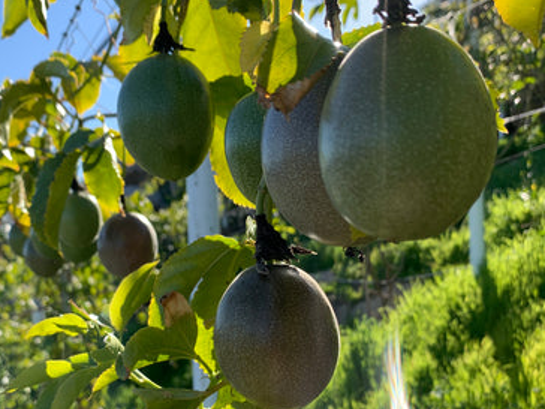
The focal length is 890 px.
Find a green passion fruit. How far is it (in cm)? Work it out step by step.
Position in the image: (406, 134)
Opposite edges: (396, 240), (416, 26)
Apparent span = sqrt((416 - 396)^2 + (240 - 26)^2) = 215 px
Real span: about 6.6 cm
Distance = focal length * real span / apparent span = 890 * 6.6 / 215 = 27.3 cm
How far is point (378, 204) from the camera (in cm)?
27.2
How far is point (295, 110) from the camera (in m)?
0.301
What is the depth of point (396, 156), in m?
0.268
